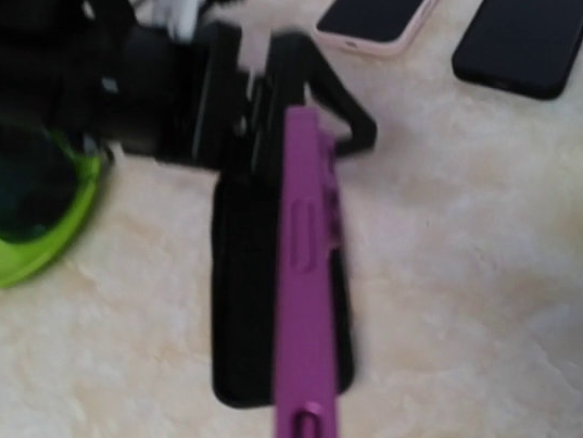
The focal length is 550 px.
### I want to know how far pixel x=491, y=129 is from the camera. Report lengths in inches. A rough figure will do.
13 inches

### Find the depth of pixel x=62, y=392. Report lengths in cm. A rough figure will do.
32 centimetres

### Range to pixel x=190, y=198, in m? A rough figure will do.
0.37 metres

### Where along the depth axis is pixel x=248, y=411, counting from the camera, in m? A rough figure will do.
0.28 metres

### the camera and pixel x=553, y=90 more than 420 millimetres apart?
no

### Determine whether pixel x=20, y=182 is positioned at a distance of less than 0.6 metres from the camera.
yes

